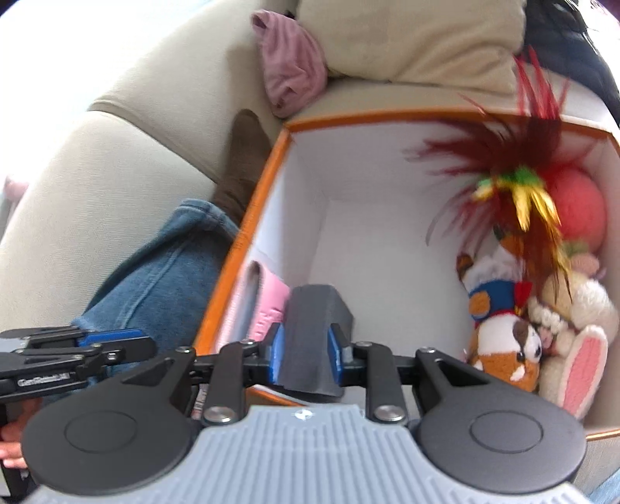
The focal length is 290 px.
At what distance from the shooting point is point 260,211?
0.635 feet

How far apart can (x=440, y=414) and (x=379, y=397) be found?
1.6cm

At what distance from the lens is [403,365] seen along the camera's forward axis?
0.286 ft

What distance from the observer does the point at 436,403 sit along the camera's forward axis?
0.202 feet

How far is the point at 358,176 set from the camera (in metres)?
0.245

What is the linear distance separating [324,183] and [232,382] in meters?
0.226

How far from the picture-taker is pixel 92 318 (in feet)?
0.799

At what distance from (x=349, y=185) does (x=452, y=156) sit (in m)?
0.101

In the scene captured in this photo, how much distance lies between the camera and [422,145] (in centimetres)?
19.3

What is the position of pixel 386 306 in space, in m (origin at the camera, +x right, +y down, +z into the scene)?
(0.064, 0.032, 0.220)

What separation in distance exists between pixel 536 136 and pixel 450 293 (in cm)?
13.7

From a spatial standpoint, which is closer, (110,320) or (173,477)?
(173,477)

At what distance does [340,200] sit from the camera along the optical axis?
28.5 cm

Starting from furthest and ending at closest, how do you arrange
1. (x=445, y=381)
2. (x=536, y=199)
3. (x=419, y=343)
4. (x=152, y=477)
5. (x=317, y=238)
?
(x=317, y=238) → (x=419, y=343) → (x=536, y=199) → (x=445, y=381) → (x=152, y=477)

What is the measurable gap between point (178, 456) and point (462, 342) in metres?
0.200

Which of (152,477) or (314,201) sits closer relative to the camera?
(152,477)

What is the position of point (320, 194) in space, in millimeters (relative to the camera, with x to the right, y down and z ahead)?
(14, -68, 274)

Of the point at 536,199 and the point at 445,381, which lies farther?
the point at 536,199

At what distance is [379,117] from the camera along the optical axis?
0.599 ft

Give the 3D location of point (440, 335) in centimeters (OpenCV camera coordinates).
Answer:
(10.0, 5.2, 19.2)

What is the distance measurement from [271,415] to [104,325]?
27.4 centimetres

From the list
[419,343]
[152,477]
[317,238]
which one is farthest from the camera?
[317,238]

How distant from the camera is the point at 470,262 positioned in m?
0.202
